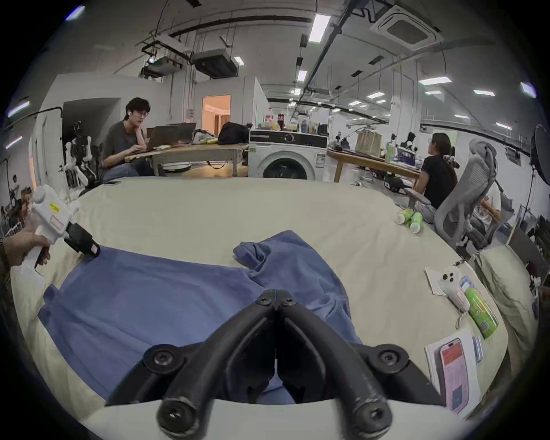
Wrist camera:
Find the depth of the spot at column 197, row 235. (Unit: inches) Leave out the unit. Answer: 14.5
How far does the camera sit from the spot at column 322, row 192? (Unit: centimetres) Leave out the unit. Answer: 73.6
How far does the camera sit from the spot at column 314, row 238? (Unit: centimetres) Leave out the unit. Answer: 39.1
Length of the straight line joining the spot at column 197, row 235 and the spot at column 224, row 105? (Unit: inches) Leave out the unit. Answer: 258.4
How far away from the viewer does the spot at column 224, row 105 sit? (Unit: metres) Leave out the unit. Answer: 4.960
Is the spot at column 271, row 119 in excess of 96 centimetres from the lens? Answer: Yes
